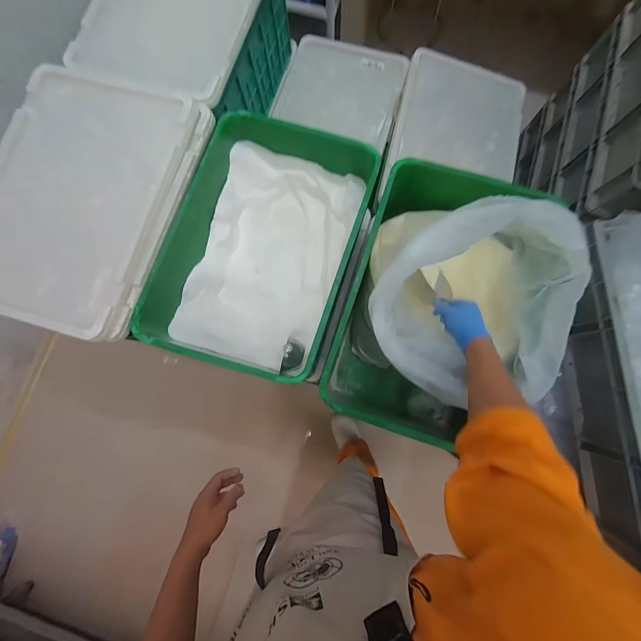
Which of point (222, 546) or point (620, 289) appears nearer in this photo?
point (620, 289)

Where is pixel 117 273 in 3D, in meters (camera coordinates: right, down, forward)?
(-0.452, -0.104, 0.642)

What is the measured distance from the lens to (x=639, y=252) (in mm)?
554

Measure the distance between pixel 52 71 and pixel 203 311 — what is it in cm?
68.3

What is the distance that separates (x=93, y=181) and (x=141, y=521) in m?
1.806

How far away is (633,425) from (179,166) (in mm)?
1047

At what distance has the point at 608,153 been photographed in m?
0.702

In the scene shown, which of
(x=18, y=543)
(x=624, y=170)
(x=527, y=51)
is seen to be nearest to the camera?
(x=624, y=170)

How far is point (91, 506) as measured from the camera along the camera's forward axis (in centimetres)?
152.8

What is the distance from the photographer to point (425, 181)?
72.4cm

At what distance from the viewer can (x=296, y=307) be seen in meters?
0.875

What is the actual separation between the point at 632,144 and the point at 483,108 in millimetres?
573

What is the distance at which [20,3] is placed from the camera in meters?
1.017

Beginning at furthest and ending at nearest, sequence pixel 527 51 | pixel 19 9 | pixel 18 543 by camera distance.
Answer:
pixel 527 51 → pixel 18 543 → pixel 19 9

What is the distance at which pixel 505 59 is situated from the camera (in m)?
1.702

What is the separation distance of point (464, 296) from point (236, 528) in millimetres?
1135

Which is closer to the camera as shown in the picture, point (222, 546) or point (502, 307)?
point (502, 307)

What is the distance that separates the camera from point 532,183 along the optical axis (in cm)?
102.9

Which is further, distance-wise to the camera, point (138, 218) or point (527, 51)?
point (527, 51)

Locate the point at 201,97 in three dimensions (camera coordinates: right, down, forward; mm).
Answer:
(-287, -538, 698)

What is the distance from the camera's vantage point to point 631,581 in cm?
18.8

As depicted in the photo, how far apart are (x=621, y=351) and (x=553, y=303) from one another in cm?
14.8

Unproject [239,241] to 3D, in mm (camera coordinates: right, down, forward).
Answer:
(-245, -240, 878)
